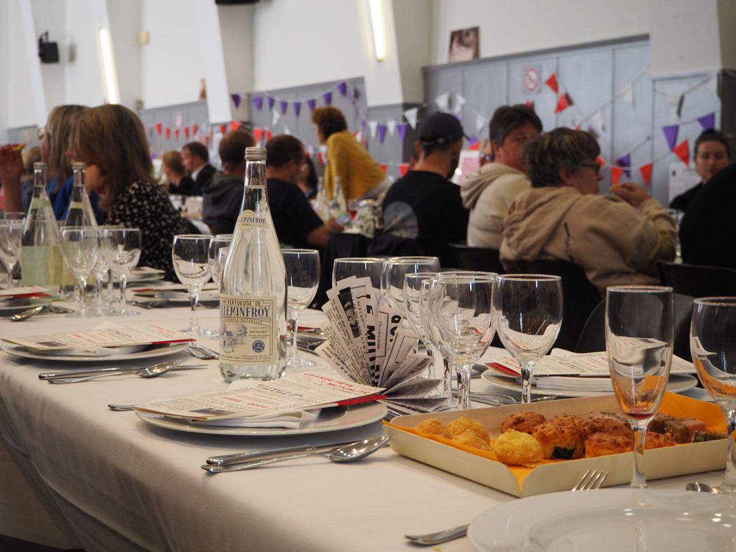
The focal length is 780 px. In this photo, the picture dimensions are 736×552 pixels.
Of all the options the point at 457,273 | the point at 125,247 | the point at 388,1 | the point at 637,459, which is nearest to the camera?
the point at 637,459

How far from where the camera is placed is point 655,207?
10.3 feet

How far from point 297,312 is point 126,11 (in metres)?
12.2

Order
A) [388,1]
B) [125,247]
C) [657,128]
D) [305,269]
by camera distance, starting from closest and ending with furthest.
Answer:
[305,269] < [125,247] < [657,128] < [388,1]

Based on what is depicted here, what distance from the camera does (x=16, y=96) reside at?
15.7m

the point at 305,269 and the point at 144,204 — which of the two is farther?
the point at 144,204

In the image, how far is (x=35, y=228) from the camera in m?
2.07

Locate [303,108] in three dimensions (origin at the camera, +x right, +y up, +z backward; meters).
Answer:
(-0.76, 1.99, -9.29)

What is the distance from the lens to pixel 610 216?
2.65 m

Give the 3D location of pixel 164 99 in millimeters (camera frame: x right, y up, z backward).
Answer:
(-3146, 2732, -12102)

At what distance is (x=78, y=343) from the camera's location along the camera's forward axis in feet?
4.31

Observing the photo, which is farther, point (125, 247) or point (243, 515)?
point (125, 247)

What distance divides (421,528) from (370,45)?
7.52 m

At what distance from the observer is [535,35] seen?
6457mm

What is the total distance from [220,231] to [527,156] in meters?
2.28

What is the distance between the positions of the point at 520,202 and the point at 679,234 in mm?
646

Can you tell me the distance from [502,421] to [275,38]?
938 centimetres

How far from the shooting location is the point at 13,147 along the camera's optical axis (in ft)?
10.4

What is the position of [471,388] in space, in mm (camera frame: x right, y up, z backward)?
(154, -169, -1167)

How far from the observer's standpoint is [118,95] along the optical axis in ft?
41.3

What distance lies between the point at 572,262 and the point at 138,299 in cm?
141

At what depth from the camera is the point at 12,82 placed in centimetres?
1571

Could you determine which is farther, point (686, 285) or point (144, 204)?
point (144, 204)
